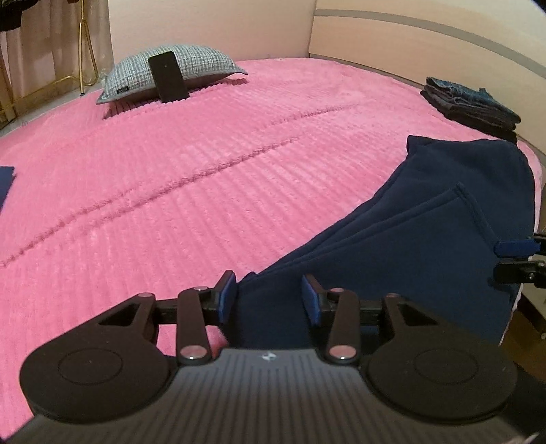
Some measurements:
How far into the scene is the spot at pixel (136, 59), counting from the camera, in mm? Around 597 mm.
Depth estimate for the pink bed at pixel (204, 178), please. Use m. Around 0.330 m.
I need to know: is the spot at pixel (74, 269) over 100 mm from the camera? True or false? true
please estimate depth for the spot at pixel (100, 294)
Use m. Its depth is about 0.192 m.
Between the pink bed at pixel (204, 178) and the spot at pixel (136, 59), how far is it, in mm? The distance is about 634 mm.
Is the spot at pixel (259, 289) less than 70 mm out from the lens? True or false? false
